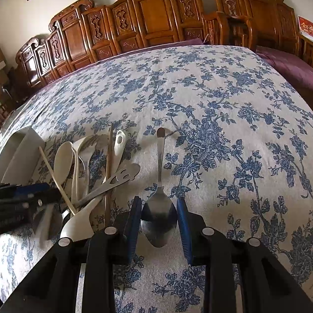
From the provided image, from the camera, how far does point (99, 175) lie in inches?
7.09

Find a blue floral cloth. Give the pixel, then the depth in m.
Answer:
(235, 119), 0.186 m

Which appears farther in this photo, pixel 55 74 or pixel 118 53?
pixel 55 74

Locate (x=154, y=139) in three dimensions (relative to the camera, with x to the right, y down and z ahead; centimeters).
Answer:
(-0.2, -2.1, 19.3)

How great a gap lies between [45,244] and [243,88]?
390 millimetres

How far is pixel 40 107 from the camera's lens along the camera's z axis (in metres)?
0.433

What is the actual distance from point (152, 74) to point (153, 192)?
0.906 ft

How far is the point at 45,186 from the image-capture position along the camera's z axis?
0.163 m

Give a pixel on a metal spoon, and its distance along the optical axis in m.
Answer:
(160, 215), 0.109 m

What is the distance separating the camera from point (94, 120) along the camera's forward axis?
25.3cm

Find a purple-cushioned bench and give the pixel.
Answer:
[297, 69]

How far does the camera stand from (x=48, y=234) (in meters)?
0.140

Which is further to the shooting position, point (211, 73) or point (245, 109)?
point (211, 73)

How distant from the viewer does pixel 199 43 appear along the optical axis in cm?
76.4

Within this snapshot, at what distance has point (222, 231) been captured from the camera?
11.3 centimetres

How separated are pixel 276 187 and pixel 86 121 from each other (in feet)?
1.001

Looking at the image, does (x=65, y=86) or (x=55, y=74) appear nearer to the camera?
(x=65, y=86)

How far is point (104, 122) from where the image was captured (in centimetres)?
24.3

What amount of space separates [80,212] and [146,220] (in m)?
0.074

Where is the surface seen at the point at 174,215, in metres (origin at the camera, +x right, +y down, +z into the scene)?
(0.014, 0.044, 0.109)
